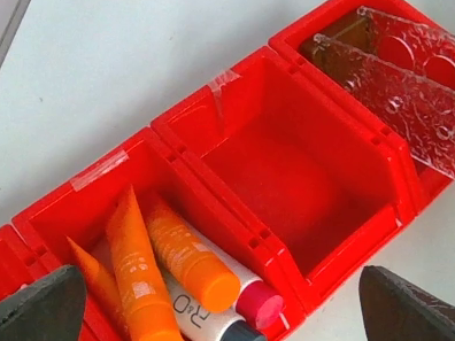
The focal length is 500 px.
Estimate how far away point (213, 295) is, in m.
0.31
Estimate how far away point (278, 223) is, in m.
0.41
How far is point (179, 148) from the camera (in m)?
0.36
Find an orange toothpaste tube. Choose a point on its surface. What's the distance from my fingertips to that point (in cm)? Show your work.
Where the fingertips would meet: at (220, 281), depth ≈ 14.9 cm
Orange toothpaste tube: at (209, 280), depth ≈ 30.7 cm
Forward = object depth - fingertip depth = 30.7 - 14.9 = 15.8 cm
Right of the fingertips ≈ -0.8 cm
Down from the fingertips ≈ 2.0 cm
Straight-line distance = √(forward² + right² + down²) = √(15.8² + (-0.8)² + 2.0²) = 15.9 cm
